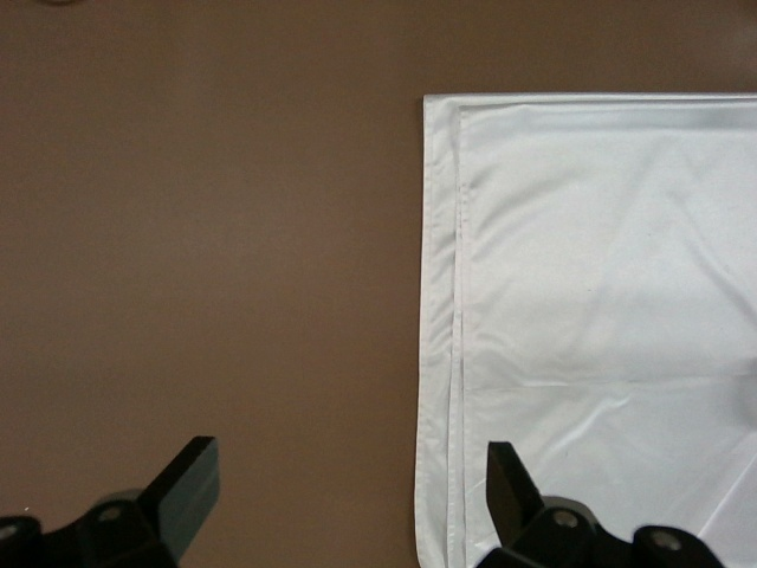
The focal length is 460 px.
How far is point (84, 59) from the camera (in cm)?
57.6
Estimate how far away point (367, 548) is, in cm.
60.5
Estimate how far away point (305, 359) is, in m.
0.591
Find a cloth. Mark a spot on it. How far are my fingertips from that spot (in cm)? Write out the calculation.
Where the fingertips would meet: at (353, 462), depth ≈ 16.4 cm
Cloth: at (589, 260), depth ≈ 57.7 cm
Forward = object depth - fingertip depth = 57.7 - 16.4 = 41.3 cm
Right of the fingertips ≈ 27.2 cm
Down from the fingertips ≈ -9.8 cm
Straight-line distance = sqrt(forward^2 + right^2 + down^2) = sqrt(41.3^2 + 27.2^2 + (-9.8)^2) = 50.4 cm
